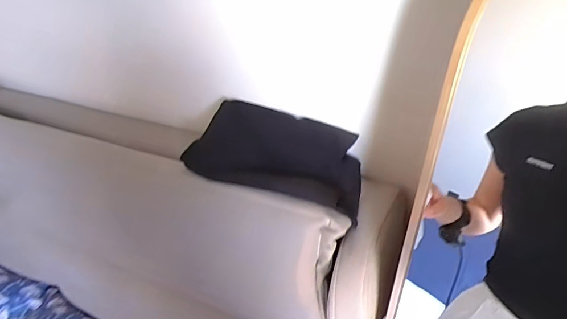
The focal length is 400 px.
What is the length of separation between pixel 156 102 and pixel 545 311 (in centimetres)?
101.0

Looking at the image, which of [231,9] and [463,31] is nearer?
[463,31]

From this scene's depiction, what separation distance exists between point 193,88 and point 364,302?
87.2cm

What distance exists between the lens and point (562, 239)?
0.683m

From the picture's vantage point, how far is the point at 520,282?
727mm

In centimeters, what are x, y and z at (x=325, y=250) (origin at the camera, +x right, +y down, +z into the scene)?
(5.9, 12.7, 55.1)

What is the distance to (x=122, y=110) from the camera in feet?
3.313

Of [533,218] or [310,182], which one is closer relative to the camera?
[310,182]

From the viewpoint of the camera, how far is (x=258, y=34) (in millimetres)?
1199

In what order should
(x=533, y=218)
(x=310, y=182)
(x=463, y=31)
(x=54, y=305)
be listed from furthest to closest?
(x=54, y=305)
(x=533, y=218)
(x=310, y=182)
(x=463, y=31)

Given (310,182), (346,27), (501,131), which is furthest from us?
(346,27)

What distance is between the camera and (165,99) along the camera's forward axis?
1132 mm

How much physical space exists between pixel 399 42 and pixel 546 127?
14.80 inches

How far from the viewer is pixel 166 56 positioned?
3.550 feet

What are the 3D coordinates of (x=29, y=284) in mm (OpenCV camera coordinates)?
(-702, 345, 1091)

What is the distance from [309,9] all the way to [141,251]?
2.767ft

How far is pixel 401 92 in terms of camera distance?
0.566 meters

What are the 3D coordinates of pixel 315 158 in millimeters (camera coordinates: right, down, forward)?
(50, -1, 623)

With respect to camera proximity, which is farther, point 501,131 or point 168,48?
point 168,48

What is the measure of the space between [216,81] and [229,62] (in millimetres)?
74

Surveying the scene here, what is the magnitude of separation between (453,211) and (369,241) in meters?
0.347

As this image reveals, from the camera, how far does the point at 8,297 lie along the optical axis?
1059 millimetres

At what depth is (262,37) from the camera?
3.933 ft
